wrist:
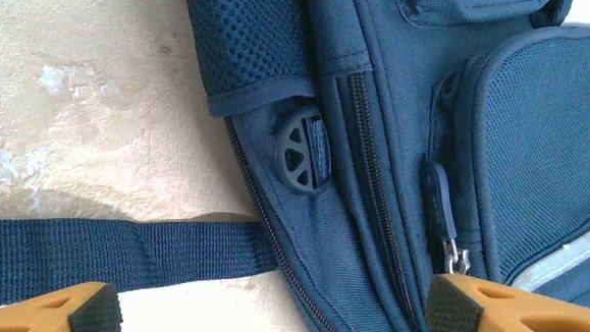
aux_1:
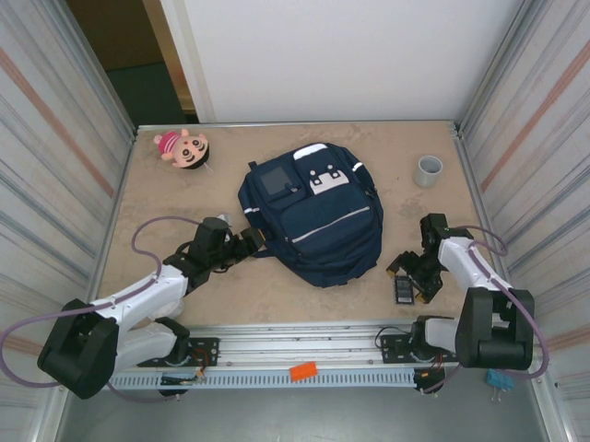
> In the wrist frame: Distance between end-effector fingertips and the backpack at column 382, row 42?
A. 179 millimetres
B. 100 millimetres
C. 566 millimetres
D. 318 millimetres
B. 100 millimetres
